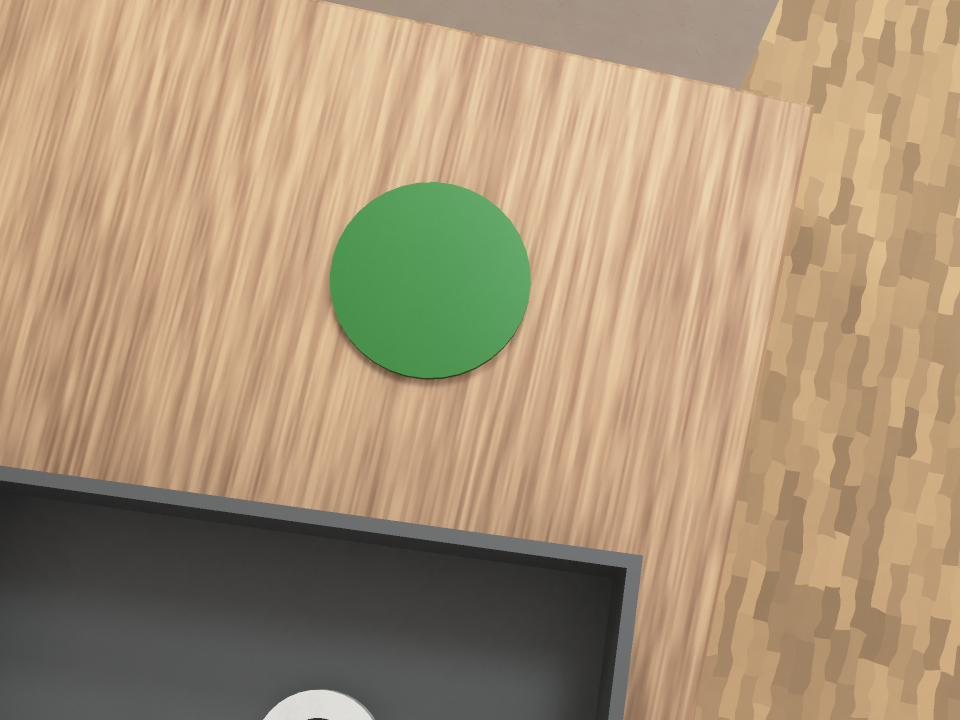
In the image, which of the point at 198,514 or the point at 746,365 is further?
the point at 746,365

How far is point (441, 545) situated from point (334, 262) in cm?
15.2

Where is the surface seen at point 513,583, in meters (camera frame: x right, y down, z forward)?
(0.015, 0.099, 0.766)

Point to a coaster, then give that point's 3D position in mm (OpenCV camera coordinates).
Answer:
[430,280], at (-23, -36, 790)

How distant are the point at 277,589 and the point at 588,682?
144 mm

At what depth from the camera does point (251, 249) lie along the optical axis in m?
0.80

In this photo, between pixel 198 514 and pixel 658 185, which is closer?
pixel 198 514

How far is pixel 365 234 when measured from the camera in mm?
794

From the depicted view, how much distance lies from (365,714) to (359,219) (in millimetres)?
224

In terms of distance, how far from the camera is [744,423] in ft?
2.57

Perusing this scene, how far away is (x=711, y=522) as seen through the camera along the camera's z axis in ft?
2.54

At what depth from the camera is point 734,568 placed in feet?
4.98

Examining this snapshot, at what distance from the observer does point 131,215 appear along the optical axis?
80.0 cm

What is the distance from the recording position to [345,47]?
0.81 metres

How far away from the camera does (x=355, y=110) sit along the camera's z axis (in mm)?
809

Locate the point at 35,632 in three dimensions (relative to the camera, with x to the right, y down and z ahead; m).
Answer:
(-0.196, 0.120, 0.762)

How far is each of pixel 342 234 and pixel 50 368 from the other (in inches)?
5.76
